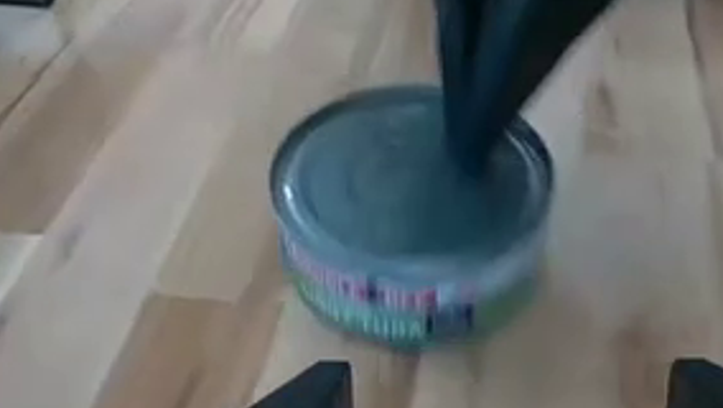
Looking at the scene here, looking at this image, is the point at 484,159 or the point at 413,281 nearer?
the point at 413,281

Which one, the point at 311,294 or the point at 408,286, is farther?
the point at 311,294

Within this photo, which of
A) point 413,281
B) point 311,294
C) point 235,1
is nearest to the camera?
point 413,281

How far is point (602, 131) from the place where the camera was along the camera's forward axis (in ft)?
1.008

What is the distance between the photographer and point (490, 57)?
0.236 meters

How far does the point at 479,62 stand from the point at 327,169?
55mm

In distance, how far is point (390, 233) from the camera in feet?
0.761

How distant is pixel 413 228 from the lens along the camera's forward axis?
0.233 meters

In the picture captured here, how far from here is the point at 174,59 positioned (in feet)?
1.170

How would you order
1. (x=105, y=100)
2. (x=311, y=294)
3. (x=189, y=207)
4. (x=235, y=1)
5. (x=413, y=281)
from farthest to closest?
(x=235, y=1), (x=105, y=100), (x=189, y=207), (x=311, y=294), (x=413, y=281)

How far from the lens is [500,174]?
0.246 meters

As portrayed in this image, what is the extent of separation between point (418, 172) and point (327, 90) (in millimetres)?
99

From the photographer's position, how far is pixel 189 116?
1.076 ft

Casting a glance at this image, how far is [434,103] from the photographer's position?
269mm

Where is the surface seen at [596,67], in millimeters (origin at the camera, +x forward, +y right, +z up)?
(337, 98, 56)

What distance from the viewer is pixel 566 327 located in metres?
0.241

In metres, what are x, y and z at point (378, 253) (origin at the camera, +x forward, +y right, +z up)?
(0.228, 0.005, -0.014)

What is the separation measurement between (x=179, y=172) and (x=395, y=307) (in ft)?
0.371

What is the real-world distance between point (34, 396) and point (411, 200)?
119 millimetres

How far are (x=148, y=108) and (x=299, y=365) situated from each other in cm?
14.2

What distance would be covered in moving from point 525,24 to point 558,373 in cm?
9.8

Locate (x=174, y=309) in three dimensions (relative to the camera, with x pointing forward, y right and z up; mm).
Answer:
(257, -56, -33)

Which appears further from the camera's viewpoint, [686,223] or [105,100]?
[105,100]
